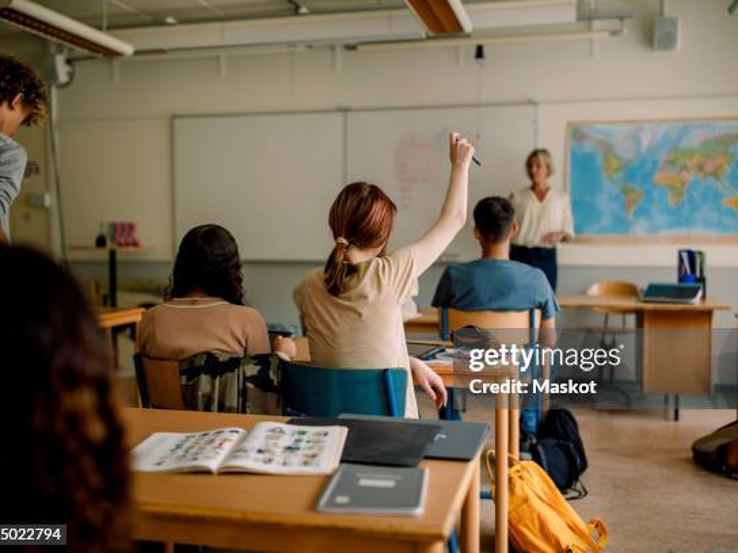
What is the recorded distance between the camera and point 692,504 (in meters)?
3.01

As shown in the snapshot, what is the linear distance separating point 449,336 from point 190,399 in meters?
1.45

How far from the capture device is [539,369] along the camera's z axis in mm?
3455

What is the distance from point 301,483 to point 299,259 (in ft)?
16.8

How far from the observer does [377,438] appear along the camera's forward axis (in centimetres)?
129

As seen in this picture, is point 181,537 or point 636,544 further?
point 636,544

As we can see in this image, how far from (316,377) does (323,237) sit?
171 inches

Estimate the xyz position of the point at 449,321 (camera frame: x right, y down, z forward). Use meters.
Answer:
(0.35, 0.20, 3.24)

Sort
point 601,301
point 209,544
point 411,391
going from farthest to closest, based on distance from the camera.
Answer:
point 601,301, point 411,391, point 209,544

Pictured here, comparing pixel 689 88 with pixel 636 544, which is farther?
pixel 689 88

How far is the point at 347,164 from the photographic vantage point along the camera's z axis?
6.04m

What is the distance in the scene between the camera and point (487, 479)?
10.8ft

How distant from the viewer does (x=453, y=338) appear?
10.0 ft

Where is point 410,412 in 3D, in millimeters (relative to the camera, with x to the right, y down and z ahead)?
(107, 354, 1957)

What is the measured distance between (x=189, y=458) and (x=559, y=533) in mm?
1568

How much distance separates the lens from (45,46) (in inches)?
260

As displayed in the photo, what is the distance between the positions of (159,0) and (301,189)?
1790 mm

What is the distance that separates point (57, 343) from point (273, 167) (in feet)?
18.6

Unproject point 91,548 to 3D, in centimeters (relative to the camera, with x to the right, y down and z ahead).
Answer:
(-25, 24, 68)

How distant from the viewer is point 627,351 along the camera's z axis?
5.13 m

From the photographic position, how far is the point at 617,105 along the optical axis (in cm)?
548

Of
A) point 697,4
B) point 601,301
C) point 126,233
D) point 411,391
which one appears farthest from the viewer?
point 126,233
